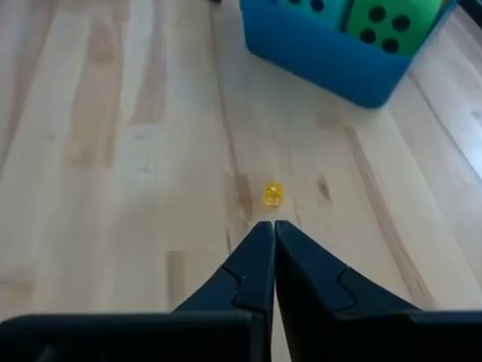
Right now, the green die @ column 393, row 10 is 13 inches from the gripper tips.
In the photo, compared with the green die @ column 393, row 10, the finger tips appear lower.
